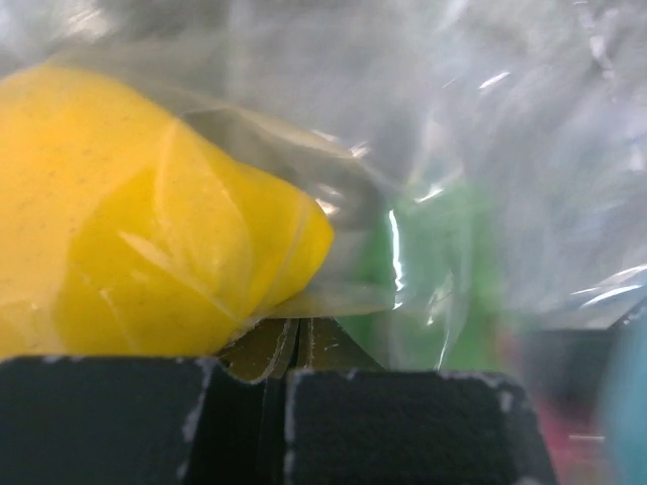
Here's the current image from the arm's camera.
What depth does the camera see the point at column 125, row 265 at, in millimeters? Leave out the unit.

86

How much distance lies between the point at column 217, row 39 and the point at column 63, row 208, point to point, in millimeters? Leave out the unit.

59

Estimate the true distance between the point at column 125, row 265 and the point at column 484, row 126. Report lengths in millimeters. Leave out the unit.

130

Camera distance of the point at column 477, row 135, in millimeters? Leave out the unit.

148

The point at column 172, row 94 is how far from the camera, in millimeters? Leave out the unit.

108

